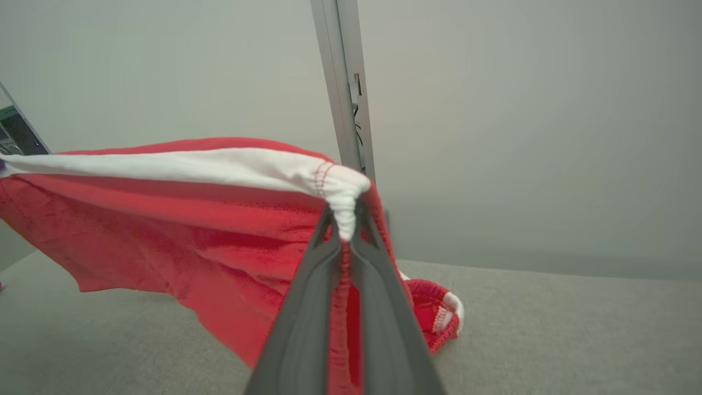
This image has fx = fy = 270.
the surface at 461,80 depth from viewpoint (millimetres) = 376
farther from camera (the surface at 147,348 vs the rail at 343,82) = rail at 343,82
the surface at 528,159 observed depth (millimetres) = 408
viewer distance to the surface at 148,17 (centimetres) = 44.5
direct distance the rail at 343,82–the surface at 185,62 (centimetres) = 29.5
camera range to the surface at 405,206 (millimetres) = 517
